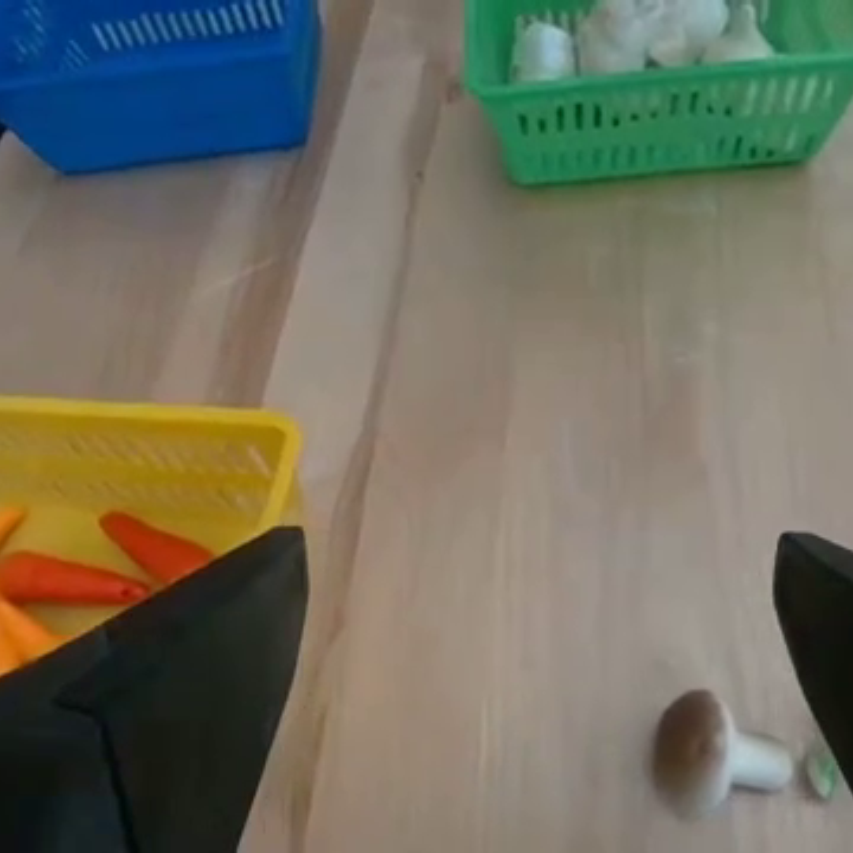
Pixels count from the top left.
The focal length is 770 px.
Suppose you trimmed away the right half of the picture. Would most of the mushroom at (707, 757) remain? no
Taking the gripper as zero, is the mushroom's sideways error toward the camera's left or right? right
